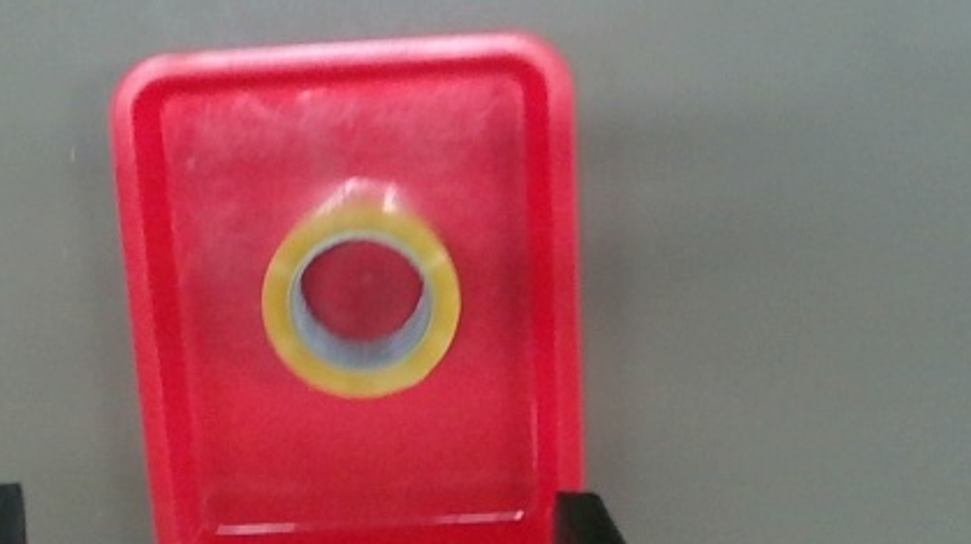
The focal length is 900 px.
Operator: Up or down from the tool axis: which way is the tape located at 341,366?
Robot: down
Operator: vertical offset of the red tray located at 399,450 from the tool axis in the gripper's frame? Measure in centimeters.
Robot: 16 centimeters down
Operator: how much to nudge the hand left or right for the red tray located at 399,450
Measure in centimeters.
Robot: 4 centimeters to the right
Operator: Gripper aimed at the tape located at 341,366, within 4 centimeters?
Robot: no
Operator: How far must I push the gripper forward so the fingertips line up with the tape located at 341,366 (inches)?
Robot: around 14 inches
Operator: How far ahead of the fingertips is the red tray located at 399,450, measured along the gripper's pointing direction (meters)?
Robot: around 0.40 meters
